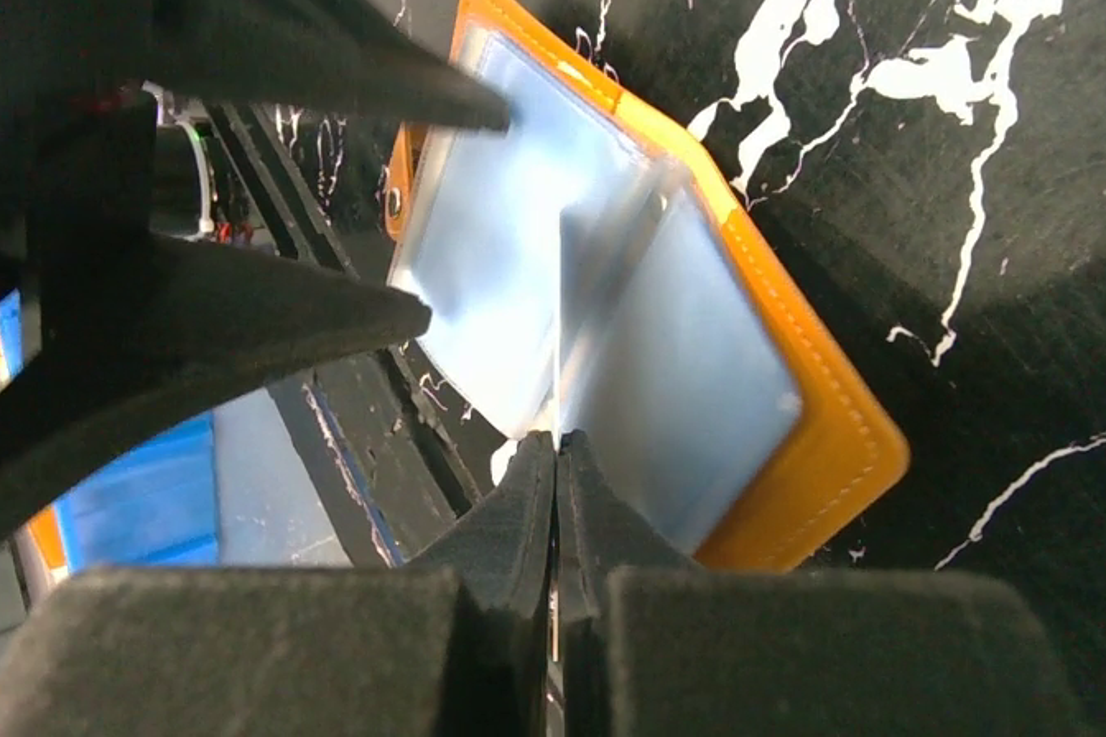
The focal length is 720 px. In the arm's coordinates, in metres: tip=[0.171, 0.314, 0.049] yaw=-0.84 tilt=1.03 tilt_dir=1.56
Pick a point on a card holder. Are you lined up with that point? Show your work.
Card holder: pixel (624, 326)
Spot straight below the gripper: (629, 417)
Gap right in the picture ≈ -0.007 m
Gap up in the picture ≈ 0.019 m
Picture right, in the arm's axes = (cos(yaw), sin(yaw)) = (cos(-0.84), sin(-0.84)) = (0.667, -0.745)
Picture up, in the arm's axes = (-sin(yaw), cos(yaw)) = (0.745, 0.667)
Move = gap right * picture right + gap up * picture up = -0.007 * (0.667, -0.745) + 0.019 * (0.745, 0.667) = (0.009, 0.018) m
Target = tip + move = (0.171, 0.314) + (0.009, 0.018) = (0.180, 0.332) m
Length of the move = sqrt(0.009^2 + 0.018^2) = 0.02012 m
Lined up (within 0.02 m)? 0.02012 >= 0.02, so no
